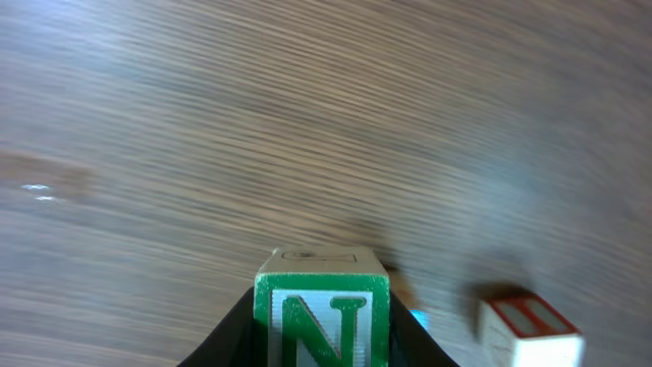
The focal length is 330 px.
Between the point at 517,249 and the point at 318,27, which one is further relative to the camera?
the point at 517,249

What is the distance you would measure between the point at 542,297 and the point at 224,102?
0.184 meters

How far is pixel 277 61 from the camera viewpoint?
5.20 inches

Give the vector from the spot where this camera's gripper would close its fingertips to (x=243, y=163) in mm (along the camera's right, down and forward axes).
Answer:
(-34, -43, 48)

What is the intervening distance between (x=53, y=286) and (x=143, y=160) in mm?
78

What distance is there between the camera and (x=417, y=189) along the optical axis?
0.150 meters

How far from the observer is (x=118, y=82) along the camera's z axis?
5.14 inches

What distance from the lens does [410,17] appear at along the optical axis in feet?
0.428

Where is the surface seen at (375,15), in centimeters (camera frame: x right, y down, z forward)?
(2.1, -6.6, 13.0)

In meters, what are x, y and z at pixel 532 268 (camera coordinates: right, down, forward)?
(0.106, 0.043, 0.166)

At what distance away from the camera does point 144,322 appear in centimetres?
16.1

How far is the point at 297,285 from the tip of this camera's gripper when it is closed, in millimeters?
25

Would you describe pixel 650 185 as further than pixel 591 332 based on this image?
No

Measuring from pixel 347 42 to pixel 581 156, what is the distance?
0.119m

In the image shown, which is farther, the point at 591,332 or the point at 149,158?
the point at 591,332

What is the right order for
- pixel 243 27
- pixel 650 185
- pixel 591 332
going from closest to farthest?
pixel 243 27 → pixel 650 185 → pixel 591 332

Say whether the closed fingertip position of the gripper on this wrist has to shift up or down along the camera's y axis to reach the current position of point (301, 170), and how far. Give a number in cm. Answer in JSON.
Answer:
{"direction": "up", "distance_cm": 4.0}

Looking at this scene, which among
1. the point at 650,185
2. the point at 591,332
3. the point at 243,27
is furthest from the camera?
the point at 591,332

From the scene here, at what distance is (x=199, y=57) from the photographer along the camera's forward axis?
0.426 ft

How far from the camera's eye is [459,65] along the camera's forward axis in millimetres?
137

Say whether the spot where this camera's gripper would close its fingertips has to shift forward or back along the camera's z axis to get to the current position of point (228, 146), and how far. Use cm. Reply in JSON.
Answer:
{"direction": "forward", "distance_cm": 4.5}

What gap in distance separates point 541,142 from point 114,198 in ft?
0.628

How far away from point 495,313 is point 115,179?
0.187 metres

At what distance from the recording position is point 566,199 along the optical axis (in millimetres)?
156

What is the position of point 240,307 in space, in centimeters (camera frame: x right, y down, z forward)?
(-1.9, 3.0, 7.8)

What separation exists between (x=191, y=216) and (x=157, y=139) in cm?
3.6

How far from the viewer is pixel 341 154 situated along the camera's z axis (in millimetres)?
144
